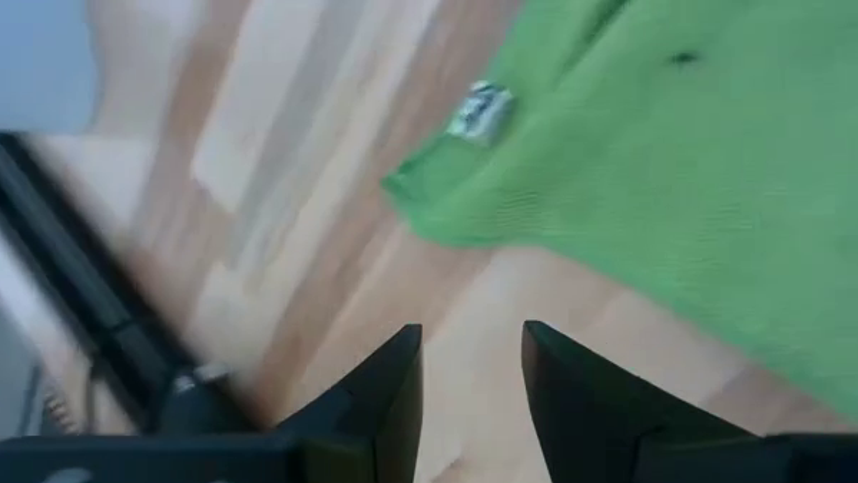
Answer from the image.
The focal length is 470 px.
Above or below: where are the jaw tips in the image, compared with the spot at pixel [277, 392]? Above.
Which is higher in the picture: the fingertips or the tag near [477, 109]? The tag near [477, 109].
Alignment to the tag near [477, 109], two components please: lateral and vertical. Right 0 inches, then up 2 inches.
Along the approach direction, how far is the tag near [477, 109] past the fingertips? Around 3 inches.
